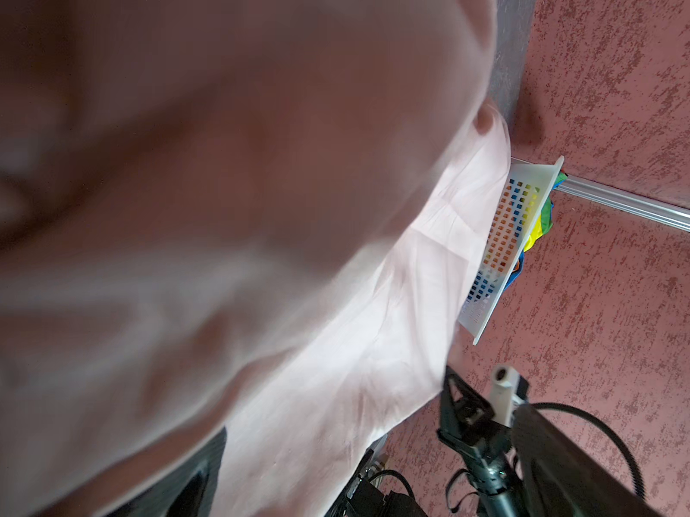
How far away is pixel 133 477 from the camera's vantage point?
2.72 inches

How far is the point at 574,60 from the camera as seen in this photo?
15.89 inches

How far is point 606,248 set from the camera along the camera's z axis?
2.193 feet

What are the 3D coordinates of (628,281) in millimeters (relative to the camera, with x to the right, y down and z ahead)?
(686, 52, 643)

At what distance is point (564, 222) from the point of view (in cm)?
71.3

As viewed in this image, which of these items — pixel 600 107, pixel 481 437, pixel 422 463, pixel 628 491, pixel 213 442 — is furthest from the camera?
pixel 422 463

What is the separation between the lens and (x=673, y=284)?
1.987 feet

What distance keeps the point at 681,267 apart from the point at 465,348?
0.522 meters

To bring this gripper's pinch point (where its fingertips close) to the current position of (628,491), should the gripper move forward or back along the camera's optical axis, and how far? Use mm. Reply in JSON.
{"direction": "back", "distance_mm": 37}

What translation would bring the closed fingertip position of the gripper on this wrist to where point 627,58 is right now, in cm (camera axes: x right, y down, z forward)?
(37.8, -30.6, 26.6)

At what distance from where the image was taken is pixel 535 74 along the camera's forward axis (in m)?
0.463

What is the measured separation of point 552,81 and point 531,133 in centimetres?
16.7

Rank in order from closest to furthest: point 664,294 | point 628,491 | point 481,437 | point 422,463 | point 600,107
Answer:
point 628,491 → point 481,437 → point 600,107 → point 664,294 → point 422,463

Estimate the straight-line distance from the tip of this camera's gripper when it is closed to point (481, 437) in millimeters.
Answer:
345

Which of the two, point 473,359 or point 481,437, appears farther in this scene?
point 473,359

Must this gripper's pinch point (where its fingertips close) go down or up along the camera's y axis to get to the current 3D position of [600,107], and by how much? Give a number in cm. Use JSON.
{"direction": "up", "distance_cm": 29.0}

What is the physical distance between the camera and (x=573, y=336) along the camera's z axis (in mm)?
678

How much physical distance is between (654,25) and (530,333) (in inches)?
24.13

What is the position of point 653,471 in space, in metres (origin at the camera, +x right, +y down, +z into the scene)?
(0.685, 0.443, 0.587)

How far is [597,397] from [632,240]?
0.365 metres

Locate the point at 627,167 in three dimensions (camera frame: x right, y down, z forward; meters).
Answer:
(0.596, -0.180, 0.558)

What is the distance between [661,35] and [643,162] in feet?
0.982

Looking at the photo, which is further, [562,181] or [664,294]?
[664,294]

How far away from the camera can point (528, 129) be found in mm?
604

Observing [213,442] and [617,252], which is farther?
[617,252]

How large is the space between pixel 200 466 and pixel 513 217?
0.497 metres

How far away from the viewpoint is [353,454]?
0.906 feet
